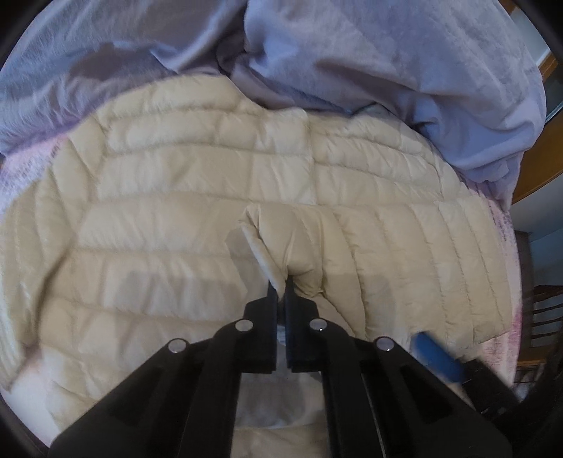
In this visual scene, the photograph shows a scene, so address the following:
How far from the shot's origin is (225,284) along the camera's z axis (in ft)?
0.449

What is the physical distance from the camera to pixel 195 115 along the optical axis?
160 mm

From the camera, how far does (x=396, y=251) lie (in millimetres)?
165

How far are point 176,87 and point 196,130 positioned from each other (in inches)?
2.64

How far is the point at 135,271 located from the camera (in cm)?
12.5

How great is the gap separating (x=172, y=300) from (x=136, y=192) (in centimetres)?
8.8

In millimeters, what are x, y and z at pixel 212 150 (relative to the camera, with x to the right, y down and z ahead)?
(-56, -64, 160)

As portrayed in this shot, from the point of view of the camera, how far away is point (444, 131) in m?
0.212

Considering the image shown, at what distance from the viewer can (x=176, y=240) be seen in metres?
0.137

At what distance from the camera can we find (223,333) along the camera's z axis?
0.071 metres

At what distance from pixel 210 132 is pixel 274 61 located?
9.9 cm

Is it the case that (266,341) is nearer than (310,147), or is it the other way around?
(266,341)

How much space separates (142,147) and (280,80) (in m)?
0.150

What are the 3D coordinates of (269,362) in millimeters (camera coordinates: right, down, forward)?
(-4, 45, 63)

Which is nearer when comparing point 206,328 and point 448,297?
point 206,328

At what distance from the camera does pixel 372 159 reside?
0.201 m

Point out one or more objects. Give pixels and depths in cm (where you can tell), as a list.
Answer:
- pink patterned sheet (507, 225)
- rumpled lavender duvet (369, 63): 14.1 cm
- cream quilted puffer jacket (176, 183): 14.7 cm

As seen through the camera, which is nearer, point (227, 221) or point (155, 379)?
point (155, 379)
